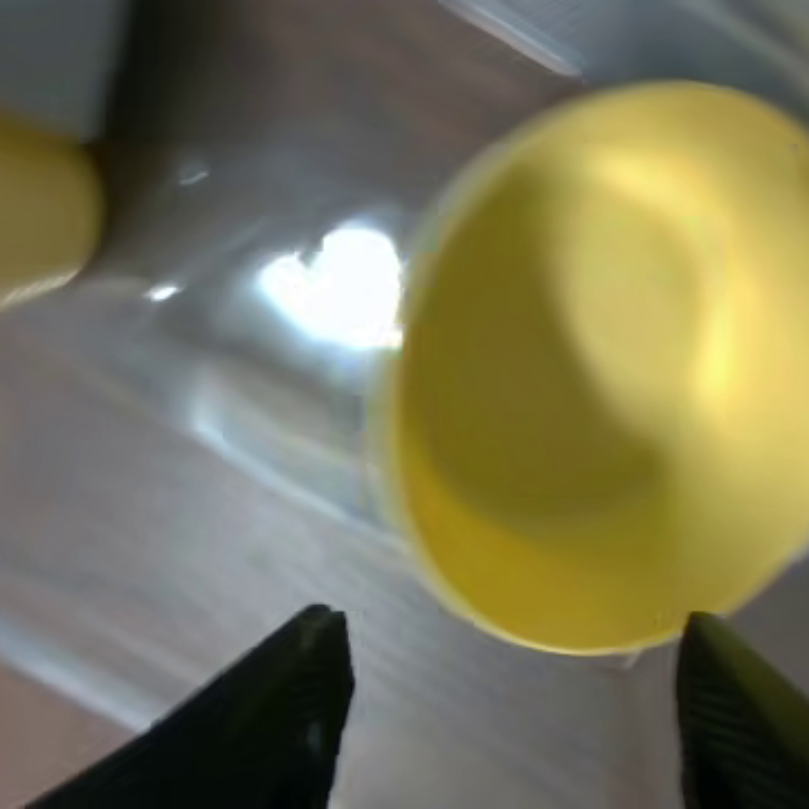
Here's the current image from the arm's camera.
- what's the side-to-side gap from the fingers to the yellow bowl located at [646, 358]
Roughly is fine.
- Right 4 centimeters.
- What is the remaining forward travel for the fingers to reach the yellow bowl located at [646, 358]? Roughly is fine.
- About 11 centimeters.
